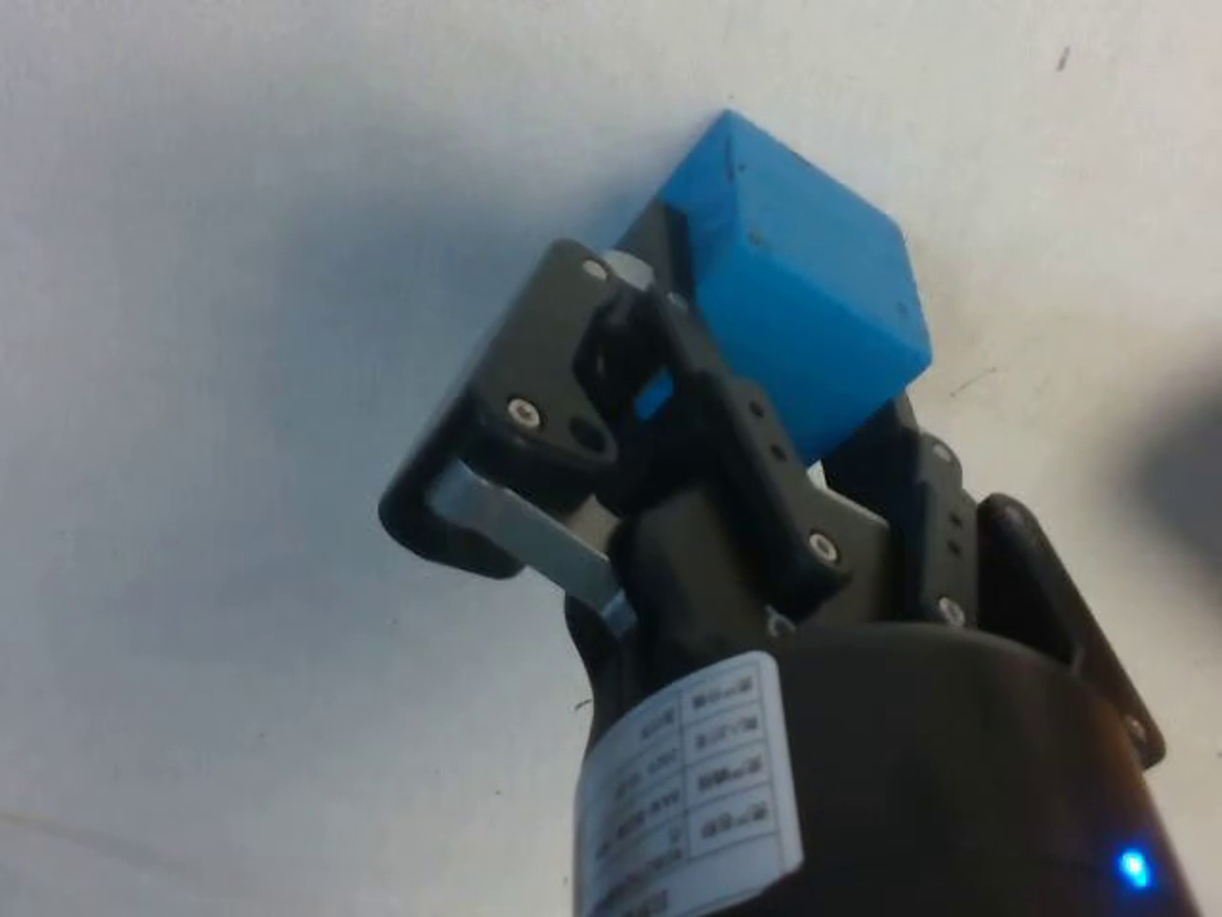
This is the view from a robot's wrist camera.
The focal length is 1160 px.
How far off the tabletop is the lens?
23.2 centimetres

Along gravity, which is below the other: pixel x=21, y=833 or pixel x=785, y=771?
pixel x=21, y=833

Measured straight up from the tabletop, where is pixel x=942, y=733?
16.8 centimetres

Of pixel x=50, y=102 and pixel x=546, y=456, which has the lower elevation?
pixel x=50, y=102

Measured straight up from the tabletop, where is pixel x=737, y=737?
16.7 centimetres

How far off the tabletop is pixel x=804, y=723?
16.7 centimetres

